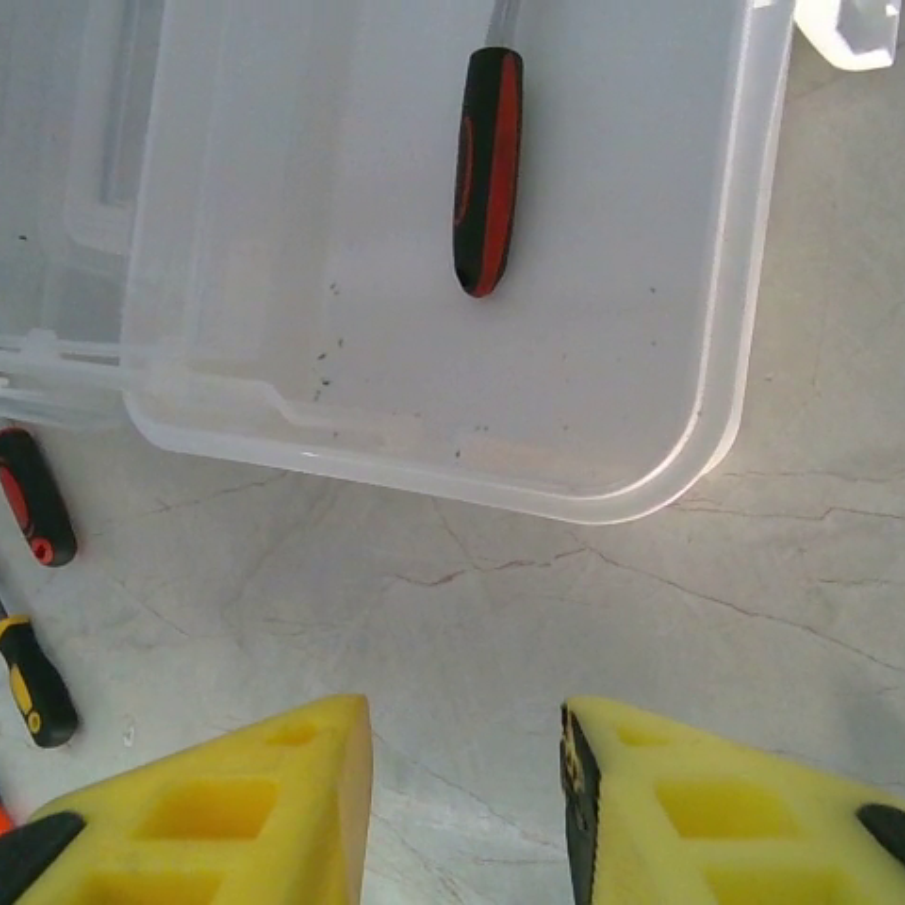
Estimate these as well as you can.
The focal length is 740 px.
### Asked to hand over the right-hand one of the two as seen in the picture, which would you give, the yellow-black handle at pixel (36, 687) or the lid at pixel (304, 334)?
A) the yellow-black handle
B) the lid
B) the lid

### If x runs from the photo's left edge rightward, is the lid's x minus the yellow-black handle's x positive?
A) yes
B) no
A) yes

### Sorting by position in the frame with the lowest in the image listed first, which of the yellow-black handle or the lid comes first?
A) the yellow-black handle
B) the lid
A) the yellow-black handle

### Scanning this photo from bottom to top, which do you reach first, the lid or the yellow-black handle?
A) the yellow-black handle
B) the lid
A) the yellow-black handle

